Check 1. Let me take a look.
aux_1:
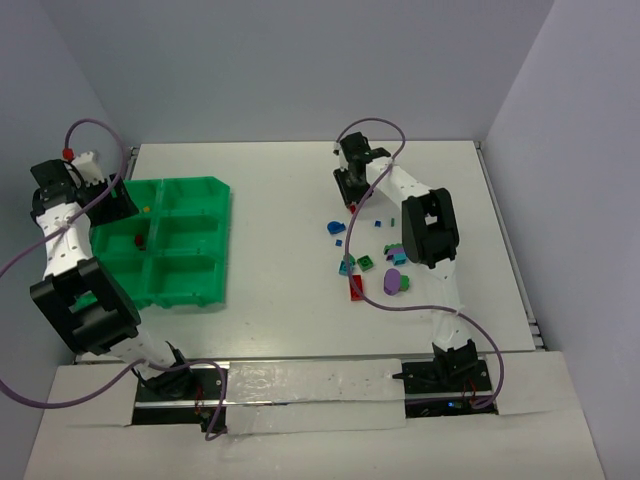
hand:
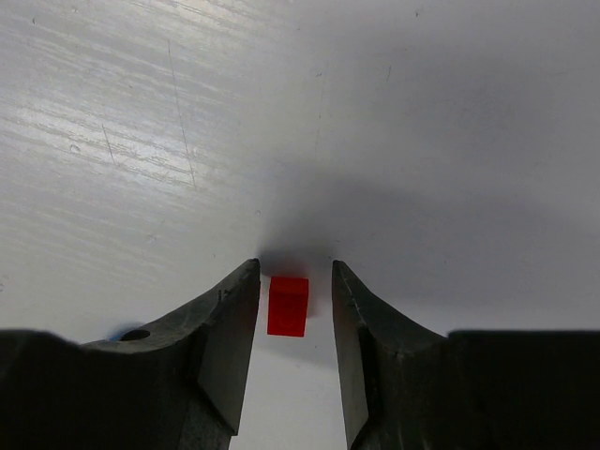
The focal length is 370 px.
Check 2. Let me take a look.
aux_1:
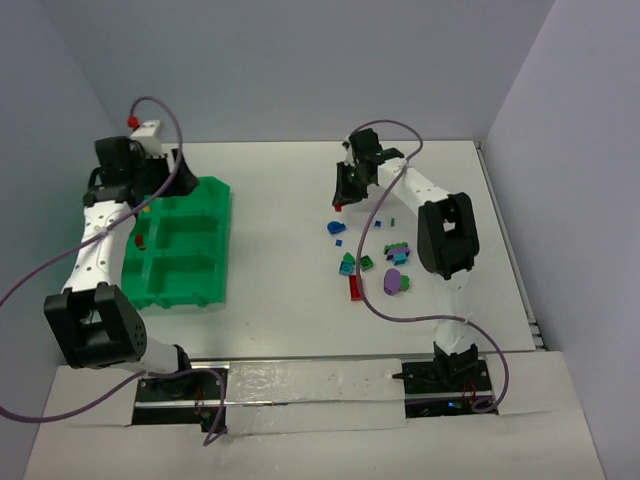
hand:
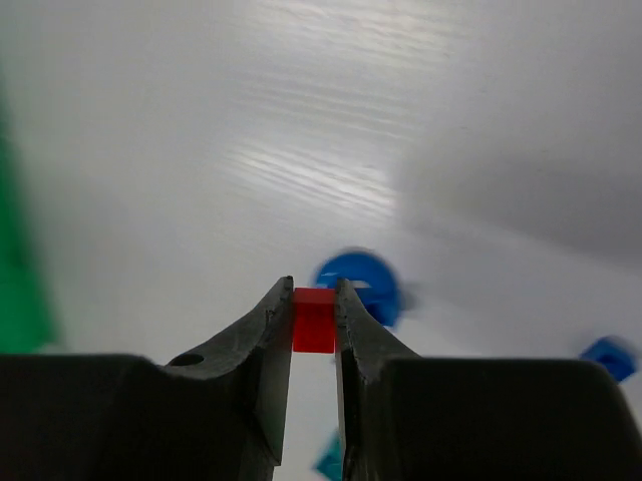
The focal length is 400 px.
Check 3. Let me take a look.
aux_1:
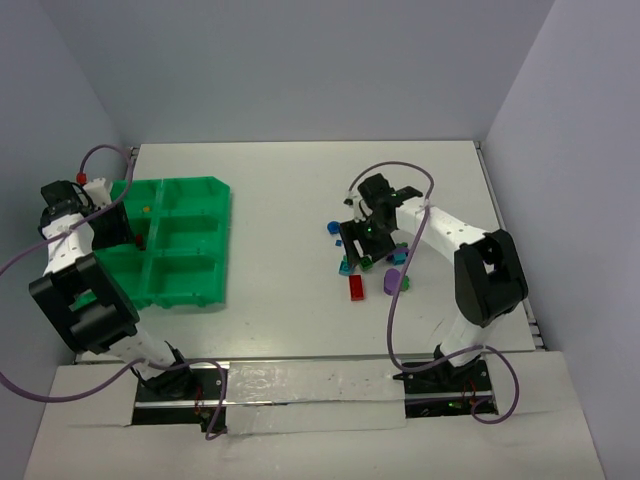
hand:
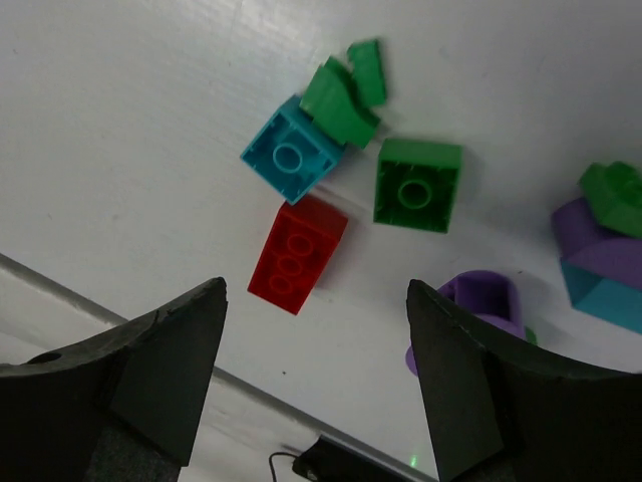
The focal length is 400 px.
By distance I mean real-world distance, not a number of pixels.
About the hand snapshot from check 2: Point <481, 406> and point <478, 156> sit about 15cm from each other.
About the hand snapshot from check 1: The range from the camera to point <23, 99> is 13cm.
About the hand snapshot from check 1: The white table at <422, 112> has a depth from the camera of 13cm.
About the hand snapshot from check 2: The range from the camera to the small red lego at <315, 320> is 10cm.
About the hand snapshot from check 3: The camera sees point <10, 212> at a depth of 28cm.
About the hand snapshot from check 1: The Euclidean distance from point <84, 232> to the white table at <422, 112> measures 14cm.
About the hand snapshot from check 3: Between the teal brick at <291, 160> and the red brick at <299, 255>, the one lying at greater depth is the red brick.
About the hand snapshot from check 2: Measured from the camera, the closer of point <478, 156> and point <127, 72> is point <478, 156>.
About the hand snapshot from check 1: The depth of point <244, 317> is 12cm.
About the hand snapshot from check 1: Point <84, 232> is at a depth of 15cm.
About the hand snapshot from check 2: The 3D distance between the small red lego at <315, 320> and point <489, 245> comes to 11cm.
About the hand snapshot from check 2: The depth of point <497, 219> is 17cm.
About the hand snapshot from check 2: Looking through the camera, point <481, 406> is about 3cm away.
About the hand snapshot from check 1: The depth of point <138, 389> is 5cm.
